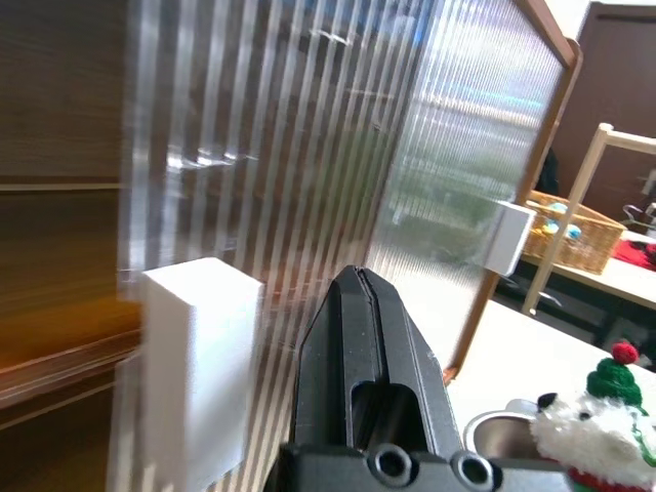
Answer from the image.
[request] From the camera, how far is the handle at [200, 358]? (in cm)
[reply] 8.2 centimetres
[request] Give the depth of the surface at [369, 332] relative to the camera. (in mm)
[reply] 77 millimetres
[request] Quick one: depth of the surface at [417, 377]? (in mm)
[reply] 70 millimetres
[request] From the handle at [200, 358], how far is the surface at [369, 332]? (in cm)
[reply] 3.5 centimetres
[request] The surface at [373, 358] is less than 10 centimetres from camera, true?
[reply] Yes
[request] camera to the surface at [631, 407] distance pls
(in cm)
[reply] 28.8 centimetres
